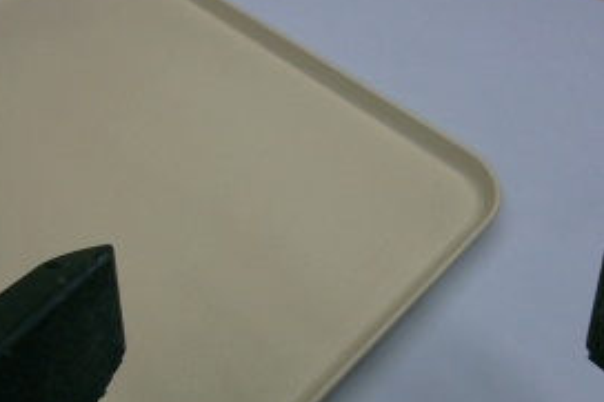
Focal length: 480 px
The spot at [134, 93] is 0.0 centimetres above the work surface.
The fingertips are 10.0 centimetres off the work surface.
